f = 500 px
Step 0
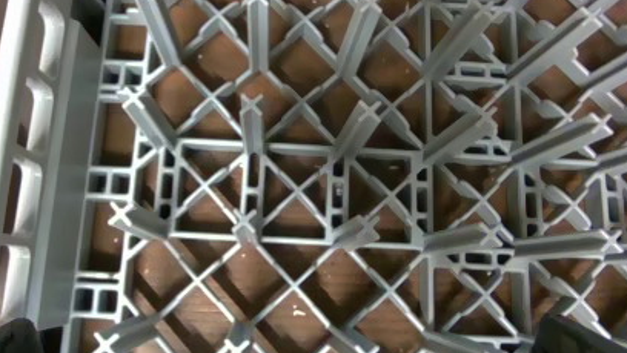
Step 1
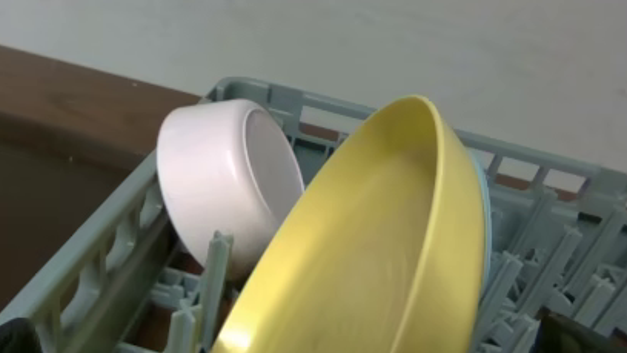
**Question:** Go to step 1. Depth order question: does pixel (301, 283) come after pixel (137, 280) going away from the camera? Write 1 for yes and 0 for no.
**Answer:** 0

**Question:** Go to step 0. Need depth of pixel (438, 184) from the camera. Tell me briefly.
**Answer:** Somewhere near 30.9 centimeters.

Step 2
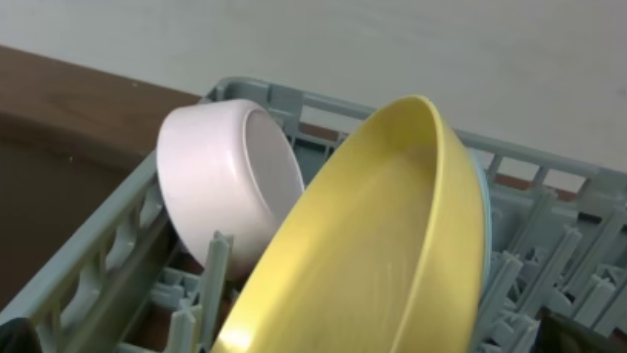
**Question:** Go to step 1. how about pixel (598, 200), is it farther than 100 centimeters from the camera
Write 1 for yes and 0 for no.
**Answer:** 0

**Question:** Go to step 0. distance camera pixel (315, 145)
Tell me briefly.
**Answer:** Its depth is about 29.9 centimeters.

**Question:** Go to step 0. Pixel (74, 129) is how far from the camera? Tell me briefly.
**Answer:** Maybe 26.3 centimeters.

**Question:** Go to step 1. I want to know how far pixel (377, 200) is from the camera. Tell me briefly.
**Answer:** 21.4 centimeters or so.

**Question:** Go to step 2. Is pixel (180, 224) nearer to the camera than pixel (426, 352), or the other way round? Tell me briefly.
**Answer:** Pixel (426, 352) is nearer.

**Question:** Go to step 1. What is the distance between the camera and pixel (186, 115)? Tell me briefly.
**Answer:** Approximately 30.1 centimeters.

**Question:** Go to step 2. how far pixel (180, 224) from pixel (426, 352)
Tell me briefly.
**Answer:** It comes to 20.6 centimeters.

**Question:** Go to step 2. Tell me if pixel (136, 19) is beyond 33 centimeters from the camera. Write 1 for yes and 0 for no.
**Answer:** 1

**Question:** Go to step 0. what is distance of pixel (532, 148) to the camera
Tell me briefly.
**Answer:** I'd say 28.8 centimeters.

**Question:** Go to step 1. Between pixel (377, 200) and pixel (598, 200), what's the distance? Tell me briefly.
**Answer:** About 31.2 centimeters.

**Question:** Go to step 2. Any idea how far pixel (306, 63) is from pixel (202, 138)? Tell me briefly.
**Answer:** roughly 32.1 centimeters

